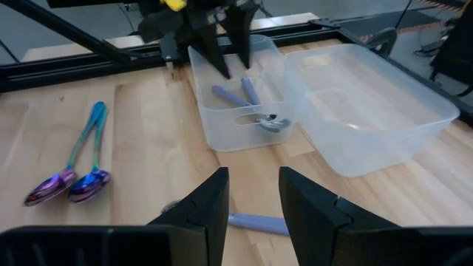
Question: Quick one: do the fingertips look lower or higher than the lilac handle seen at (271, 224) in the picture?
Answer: Higher

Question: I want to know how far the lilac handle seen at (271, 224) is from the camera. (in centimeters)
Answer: 25.8

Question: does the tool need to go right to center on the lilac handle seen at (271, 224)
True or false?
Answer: True

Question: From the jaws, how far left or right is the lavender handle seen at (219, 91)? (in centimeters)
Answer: left 4.0

